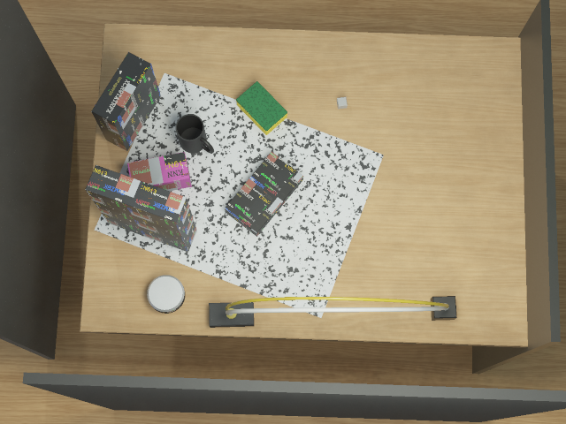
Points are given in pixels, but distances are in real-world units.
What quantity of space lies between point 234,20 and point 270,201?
40.99 inches

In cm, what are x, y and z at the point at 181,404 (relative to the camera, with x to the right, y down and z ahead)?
(-24.2, 46.0, 241.5)

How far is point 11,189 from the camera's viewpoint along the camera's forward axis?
2.397 m

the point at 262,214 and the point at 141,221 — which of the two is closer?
the point at 141,221

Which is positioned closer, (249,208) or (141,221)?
(141,221)

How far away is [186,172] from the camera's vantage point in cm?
231.3

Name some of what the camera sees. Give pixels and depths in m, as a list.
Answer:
- sponge [262,108]: 2.394 m

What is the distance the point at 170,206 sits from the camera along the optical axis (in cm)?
205.4

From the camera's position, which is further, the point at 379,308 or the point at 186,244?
the point at 186,244

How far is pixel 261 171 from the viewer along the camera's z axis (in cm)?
235.5

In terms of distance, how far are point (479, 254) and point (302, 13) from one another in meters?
1.185

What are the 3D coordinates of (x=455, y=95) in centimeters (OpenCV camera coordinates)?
(41.9, -28.2, 244.9)

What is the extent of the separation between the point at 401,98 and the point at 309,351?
87.4cm

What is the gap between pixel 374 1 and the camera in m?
3.215

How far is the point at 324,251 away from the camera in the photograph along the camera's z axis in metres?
2.352

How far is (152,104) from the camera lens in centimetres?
240.4

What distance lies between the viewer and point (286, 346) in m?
2.954

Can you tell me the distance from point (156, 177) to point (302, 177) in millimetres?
340
